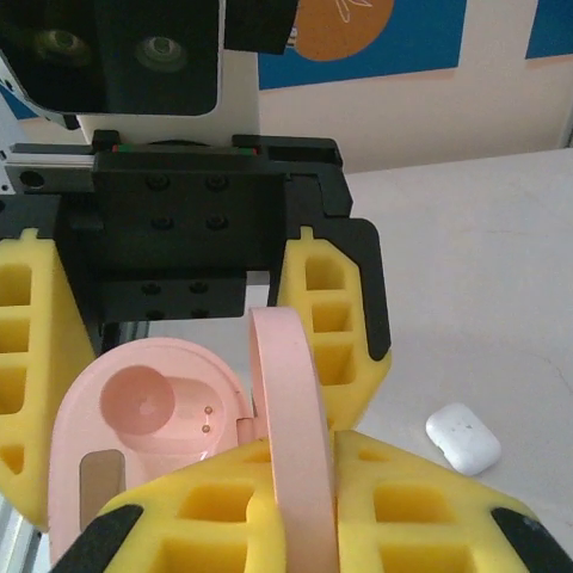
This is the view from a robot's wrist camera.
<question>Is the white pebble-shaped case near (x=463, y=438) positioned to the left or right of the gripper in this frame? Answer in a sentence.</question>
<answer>Relative to the gripper, the white pebble-shaped case near (x=463, y=438) is on the right.</answer>
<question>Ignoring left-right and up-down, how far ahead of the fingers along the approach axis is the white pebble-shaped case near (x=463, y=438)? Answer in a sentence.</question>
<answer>The approach depth from the fingertips to the white pebble-shaped case near (x=463, y=438) is about 22.0 centimetres.</answer>
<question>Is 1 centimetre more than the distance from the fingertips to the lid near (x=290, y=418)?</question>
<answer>No</answer>
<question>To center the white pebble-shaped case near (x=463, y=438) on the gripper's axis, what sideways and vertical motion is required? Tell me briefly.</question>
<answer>It's 12.5 centimetres to the right and 21.2 centimetres down.</answer>
